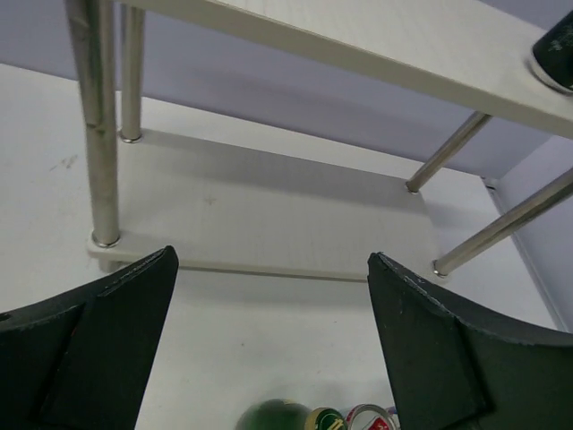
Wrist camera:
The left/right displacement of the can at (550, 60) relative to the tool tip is 21.9 centimetres to the right.
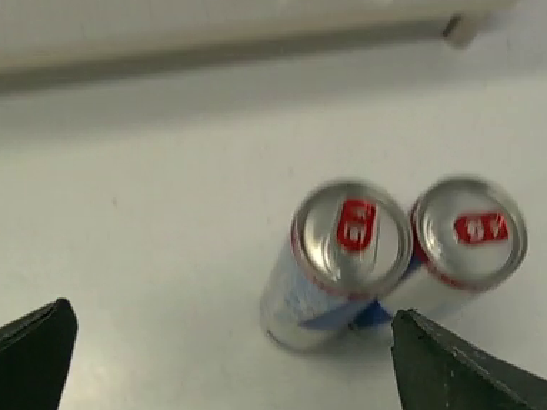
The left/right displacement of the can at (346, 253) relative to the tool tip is 4.4 centimetres to the right.
